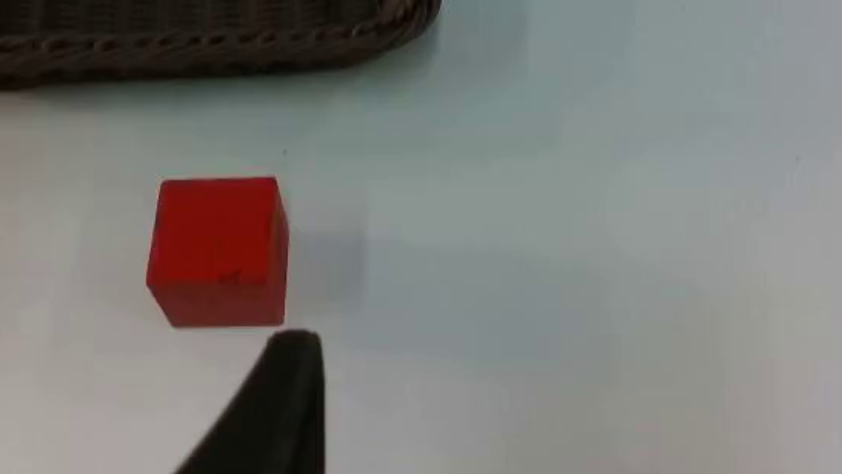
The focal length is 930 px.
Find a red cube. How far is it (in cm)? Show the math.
Pixel: (219, 254)
Opposite edges: (216, 181), (219, 326)
Apparent size = sqrt((219 - 216)^2 + (326 - 181)^2) = 145 px
True size ≈ 6.2 cm
Distance from the camera = focal length * true size / apparent size = 930 * 6.2 / 145 = 39.8 cm
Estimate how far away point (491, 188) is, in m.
0.44
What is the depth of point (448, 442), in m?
0.37
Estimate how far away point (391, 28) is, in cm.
41.6
